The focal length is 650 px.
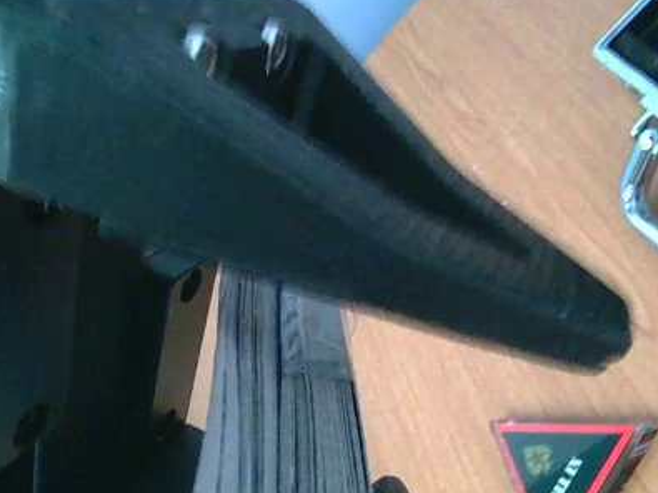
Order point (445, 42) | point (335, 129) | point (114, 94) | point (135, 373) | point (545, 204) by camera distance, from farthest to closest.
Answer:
point (445, 42) > point (545, 204) > point (135, 373) > point (335, 129) > point (114, 94)

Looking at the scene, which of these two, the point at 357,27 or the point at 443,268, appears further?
the point at 357,27

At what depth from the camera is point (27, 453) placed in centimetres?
10.9

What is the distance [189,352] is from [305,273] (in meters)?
0.083

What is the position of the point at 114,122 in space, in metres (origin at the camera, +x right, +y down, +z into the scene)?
(-0.022, -0.012, 0.066)

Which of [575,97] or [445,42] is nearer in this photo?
[575,97]

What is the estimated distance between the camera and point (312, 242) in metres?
0.070

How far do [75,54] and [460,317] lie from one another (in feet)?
0.163

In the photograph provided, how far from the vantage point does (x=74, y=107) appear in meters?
0.065

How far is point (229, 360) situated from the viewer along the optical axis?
8.3 cm

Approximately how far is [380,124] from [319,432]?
46 mm

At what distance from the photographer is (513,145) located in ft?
1.151

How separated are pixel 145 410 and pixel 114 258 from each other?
0.044 m

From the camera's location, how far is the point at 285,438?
2.96 inches

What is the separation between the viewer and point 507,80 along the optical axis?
0.376 meters

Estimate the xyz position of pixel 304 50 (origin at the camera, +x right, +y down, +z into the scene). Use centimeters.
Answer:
(-0.4, -2.9, 9.9)

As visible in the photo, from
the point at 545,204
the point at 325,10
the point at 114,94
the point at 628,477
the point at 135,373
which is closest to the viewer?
the point at 114,94

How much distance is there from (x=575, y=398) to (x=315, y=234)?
22.8 cm

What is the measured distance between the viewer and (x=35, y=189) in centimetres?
6.9

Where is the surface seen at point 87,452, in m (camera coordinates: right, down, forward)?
(-0.048, 0.041, 0.126)

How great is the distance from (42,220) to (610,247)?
0.252m

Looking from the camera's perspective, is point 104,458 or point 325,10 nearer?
point 104,458

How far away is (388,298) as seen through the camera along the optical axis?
0.242ft
